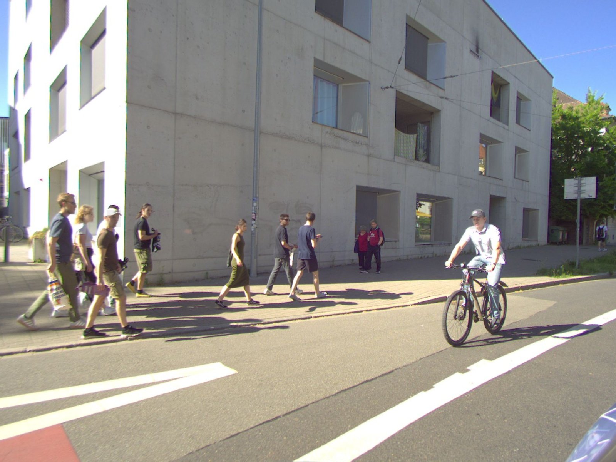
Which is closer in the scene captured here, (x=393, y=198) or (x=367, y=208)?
(x=367, y=208)

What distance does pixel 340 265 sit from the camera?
41.3 feet

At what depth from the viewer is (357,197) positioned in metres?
13.4

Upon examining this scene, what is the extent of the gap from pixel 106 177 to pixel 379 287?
23.0 ft

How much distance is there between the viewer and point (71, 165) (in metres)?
11.9

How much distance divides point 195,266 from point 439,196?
39.7 ft

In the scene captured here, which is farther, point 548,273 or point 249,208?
point 548,273

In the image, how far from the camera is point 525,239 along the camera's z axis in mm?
24836

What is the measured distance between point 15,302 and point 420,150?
15.0m

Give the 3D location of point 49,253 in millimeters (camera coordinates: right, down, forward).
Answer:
(-3569, 300, 5278)

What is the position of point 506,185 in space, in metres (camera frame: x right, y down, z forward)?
(11.65, -2.58, 22.38)

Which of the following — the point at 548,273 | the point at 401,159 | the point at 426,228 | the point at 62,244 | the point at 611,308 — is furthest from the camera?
the point at 426,228

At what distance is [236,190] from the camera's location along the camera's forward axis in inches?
394

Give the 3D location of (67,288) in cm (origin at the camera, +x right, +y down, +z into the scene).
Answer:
(-349, 80, 554)

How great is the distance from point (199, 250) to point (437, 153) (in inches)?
484

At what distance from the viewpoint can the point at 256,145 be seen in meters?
9.93

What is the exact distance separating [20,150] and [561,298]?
84.6ft

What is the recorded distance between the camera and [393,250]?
14853 mm

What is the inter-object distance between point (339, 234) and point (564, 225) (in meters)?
25.9

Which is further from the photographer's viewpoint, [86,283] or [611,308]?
[611,308]

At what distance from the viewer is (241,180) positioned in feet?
33.0

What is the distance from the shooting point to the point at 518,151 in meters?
24.9

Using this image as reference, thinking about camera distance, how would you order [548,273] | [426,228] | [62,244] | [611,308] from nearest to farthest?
[62,244] → [611,308] → [548,273] → [426,228]
